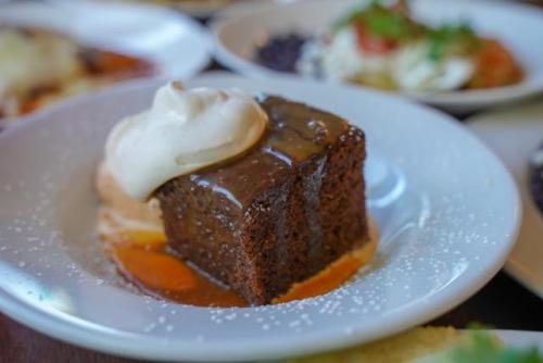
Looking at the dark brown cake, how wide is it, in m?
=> 0.055
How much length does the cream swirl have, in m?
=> 0.065
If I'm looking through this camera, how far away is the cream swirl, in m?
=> 0.394
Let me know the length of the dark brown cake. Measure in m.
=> 0.084
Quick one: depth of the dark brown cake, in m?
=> 0.382
